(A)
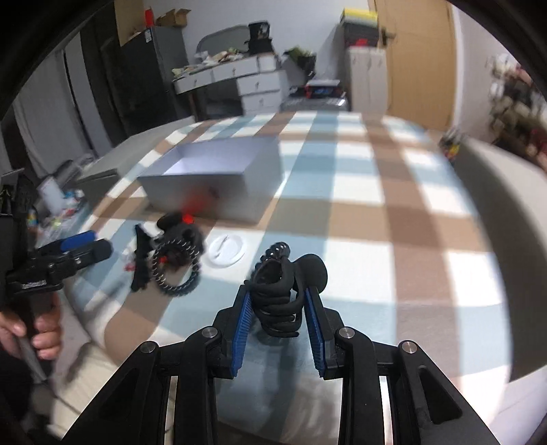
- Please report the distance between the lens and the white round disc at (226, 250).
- 20.5 cm
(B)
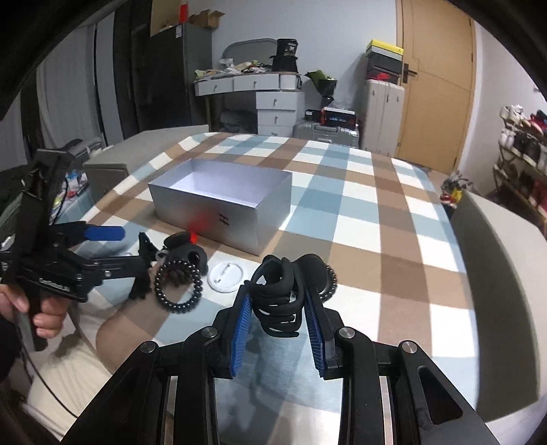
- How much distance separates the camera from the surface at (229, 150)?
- 53.7 cm
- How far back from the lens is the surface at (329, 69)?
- 147.7 cm
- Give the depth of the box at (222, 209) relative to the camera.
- 22.0 cm
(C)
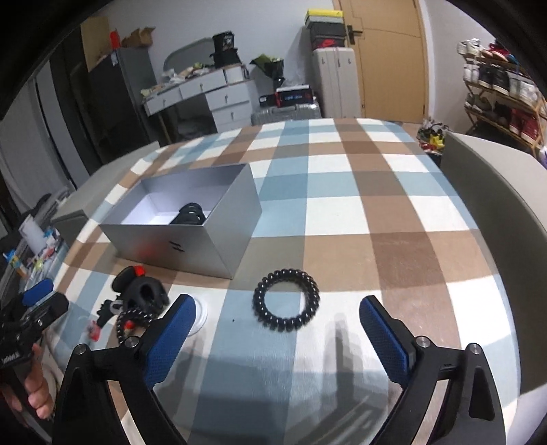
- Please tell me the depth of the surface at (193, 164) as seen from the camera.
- 41.8 cm
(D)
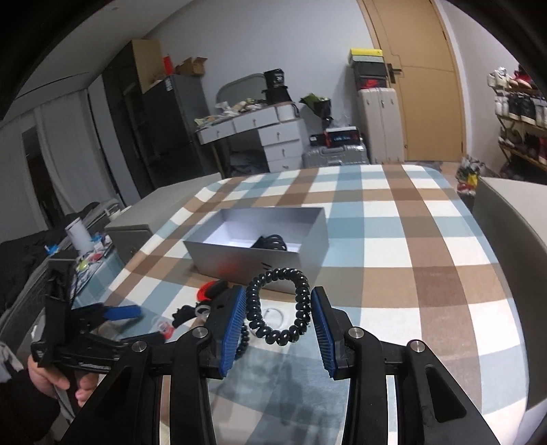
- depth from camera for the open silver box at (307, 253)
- 22.3 cm
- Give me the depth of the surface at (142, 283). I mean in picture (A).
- 18.2 cm
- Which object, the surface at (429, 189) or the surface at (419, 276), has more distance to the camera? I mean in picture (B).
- the surface at (429, 189)
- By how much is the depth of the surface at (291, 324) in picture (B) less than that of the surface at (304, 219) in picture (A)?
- 10.6 cm
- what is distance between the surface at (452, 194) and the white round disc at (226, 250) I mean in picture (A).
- 31.1 cm
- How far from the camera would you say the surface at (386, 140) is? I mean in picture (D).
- 133.3 cm
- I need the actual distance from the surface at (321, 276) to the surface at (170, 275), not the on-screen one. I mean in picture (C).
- 15.3 cm
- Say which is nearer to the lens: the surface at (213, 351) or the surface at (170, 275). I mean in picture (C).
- the surface at (213, 351)
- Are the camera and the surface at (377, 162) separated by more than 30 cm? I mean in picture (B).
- yep
